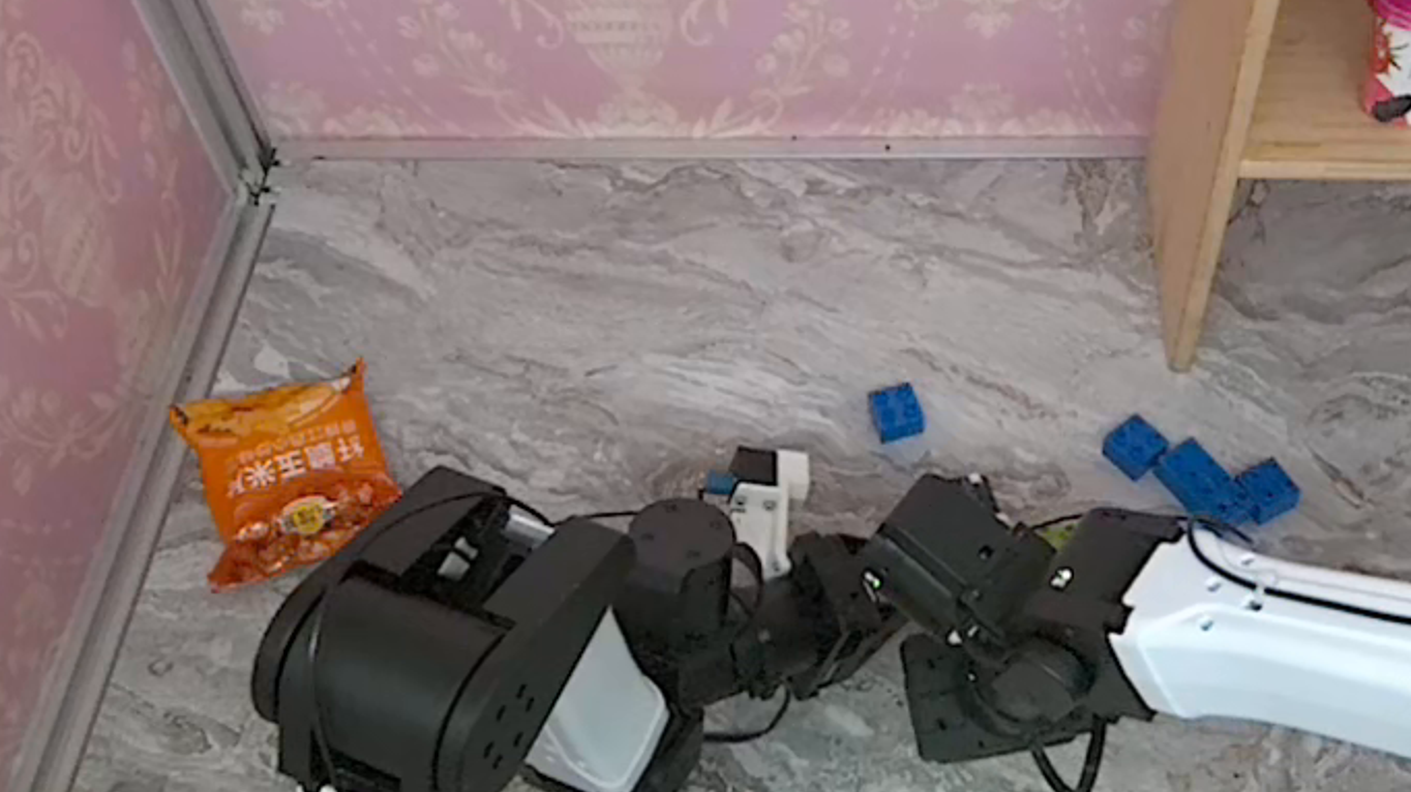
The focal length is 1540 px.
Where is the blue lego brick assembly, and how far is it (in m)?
(1263, 491), 1.008 m
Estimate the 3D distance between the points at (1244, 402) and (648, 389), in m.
0.419
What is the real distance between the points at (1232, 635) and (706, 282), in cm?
63.6
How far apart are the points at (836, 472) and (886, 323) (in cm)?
13.4
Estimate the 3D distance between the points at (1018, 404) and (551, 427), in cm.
32.5
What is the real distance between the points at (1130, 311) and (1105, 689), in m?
0.517
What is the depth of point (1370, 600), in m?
0.562
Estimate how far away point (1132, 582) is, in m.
0.634
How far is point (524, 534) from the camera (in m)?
0.649
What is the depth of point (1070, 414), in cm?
107.0
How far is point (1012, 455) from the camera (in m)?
1.050
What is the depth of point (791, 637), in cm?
87.4
